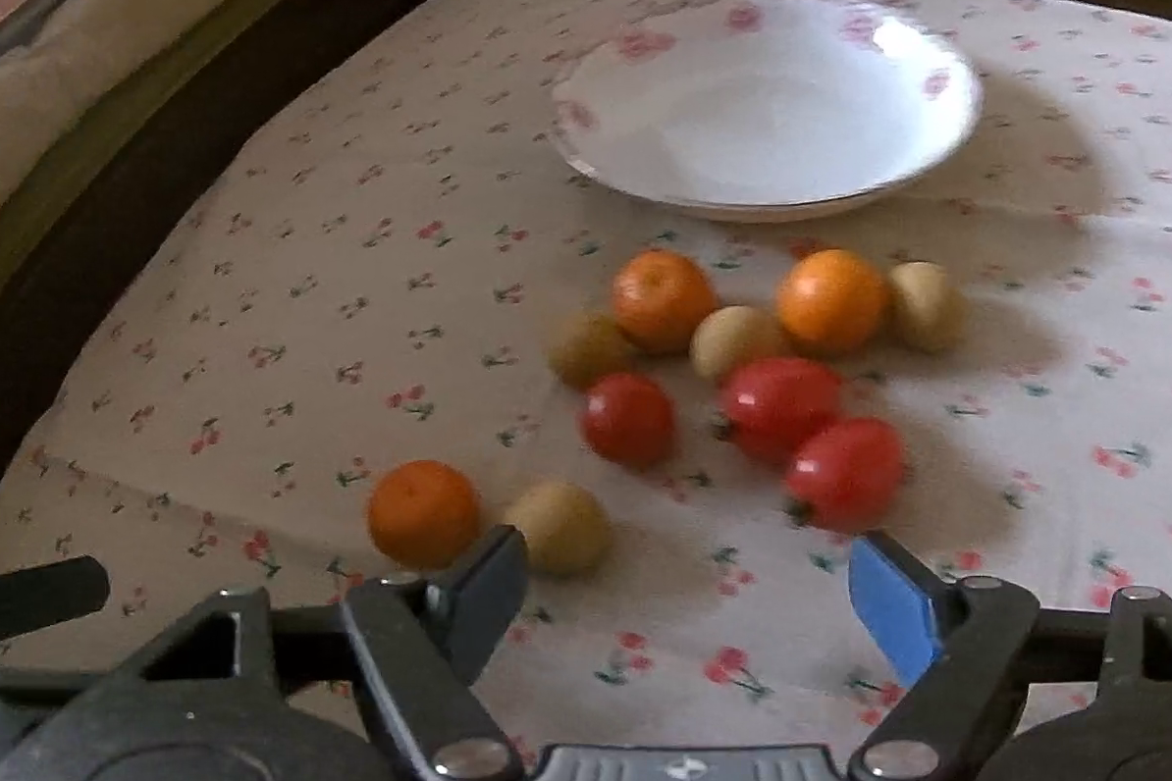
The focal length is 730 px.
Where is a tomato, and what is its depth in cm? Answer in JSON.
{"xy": [843, 474], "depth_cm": 19.1}
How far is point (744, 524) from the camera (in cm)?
20.9
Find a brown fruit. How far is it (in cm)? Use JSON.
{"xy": [559, 528], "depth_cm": 19.3}
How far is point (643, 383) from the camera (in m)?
0.22
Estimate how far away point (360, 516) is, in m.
0.22
